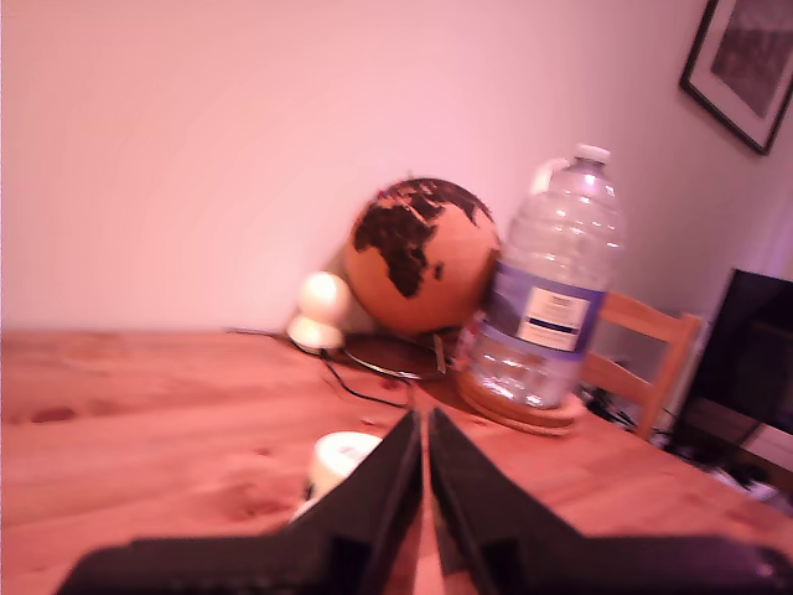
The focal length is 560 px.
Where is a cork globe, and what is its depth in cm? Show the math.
Pixel: (423, 247)
Opposite edges: (392, 330), (447, 182)
Size in pixels = sqrt((447 - 392)**2 + (330 - 182)**2) = 158 px
Physical size ~ 23.3 cm
Depth = focal length * physical size / size in pixels = 560 * 23.3 / 158 = 82.6 cm
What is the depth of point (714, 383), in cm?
190.0
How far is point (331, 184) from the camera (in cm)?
86.9
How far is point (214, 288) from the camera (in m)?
0.813
